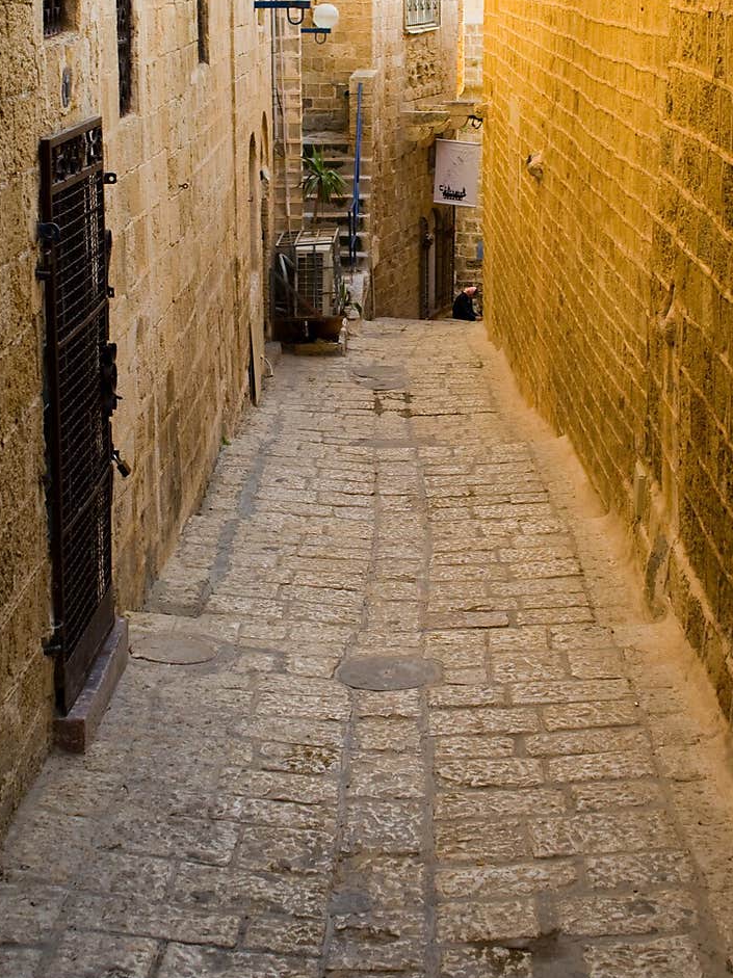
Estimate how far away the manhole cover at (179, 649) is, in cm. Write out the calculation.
Edges: (131, 644), (217, 654)
True span ≈ 35.6 cm
Apparent span = √((217 - 131)² + (654 - 644)²) = 87 px
Focal length ≈ 1550 px
Depth = focal length · true span / apparent span = 1550 · 35.6 / 87 = 634.3 cm
